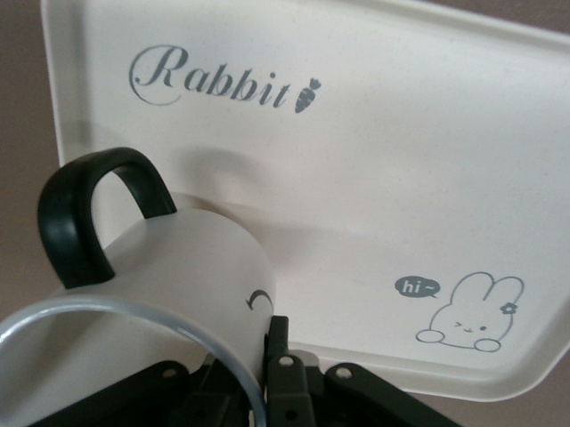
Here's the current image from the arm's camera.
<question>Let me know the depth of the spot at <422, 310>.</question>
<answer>21.9 centimeters</answer>
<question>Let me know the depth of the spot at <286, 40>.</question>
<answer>15.0 centimeters</answer>
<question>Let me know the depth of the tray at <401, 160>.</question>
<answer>17.4 centimeters</answer>
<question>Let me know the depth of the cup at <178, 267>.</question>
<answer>11.3 centimeters</answer>
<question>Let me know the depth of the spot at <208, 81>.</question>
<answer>15.9 centimeters</answer>
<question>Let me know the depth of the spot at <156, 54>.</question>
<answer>15.4 centimeters</answer>
